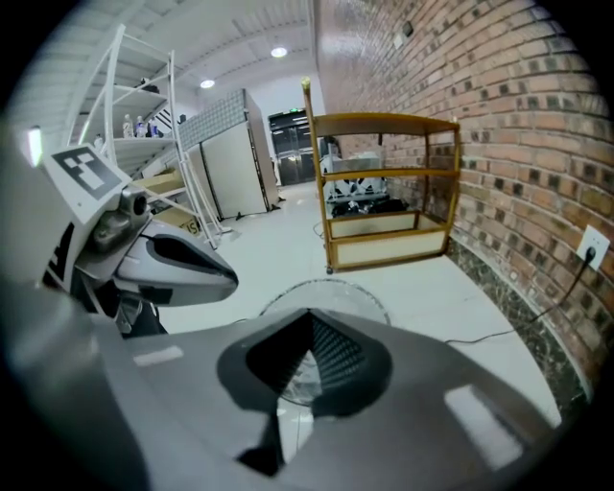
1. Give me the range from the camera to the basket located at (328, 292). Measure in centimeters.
roughly 31.1 centimeters
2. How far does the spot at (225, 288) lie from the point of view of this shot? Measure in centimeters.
roughly 11.5 centimeters
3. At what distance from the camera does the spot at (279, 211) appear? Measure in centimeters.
roughly 199.4 centimeters
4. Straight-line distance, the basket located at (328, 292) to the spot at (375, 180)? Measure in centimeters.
roughly 134.8 centimeters
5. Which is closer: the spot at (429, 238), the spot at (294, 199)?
the spot at (429, 238)
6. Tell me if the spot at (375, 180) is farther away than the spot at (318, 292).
yes
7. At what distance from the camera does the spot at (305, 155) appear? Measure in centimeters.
roughly 477.3 centimeters
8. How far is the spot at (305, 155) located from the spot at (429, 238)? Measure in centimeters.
roughly 523.9 centimeters
